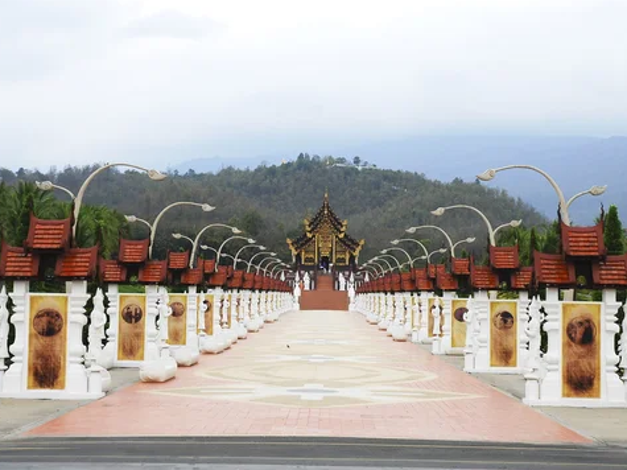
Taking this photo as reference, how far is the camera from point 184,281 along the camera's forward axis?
38.6 metres

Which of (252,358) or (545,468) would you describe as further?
(252,358)

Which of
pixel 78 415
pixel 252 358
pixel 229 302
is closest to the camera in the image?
pixel 78 415

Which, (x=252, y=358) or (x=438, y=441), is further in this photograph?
(x=252, y=358)

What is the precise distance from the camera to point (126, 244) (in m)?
32.1

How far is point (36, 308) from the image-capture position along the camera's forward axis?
22786 millimetres

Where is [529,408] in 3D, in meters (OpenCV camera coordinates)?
(4.82, 3.87, 22.21)

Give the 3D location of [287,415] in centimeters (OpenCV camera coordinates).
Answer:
(-53, 363, 2008)

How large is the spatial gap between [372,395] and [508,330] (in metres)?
8.57

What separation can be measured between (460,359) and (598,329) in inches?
616

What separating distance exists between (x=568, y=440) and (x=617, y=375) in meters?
5.98

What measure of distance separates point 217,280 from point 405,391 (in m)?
25.8

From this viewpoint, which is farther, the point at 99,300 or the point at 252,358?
the point at 252,358

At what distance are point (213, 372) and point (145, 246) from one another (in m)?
4.58

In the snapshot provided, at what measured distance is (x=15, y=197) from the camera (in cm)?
7328

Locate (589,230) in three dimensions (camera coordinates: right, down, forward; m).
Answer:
(6.43, -0.11, 23.22)

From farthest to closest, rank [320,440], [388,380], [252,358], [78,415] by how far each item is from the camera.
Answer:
[252,358], [388,380], [78,415], [320,440]

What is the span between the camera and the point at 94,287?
38.0 m

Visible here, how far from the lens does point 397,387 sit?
26.6m

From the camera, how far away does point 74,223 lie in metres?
24.8

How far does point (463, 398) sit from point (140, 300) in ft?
38.9

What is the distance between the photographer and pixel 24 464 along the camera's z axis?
13.6 metres

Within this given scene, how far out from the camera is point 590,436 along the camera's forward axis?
1796 centimetres
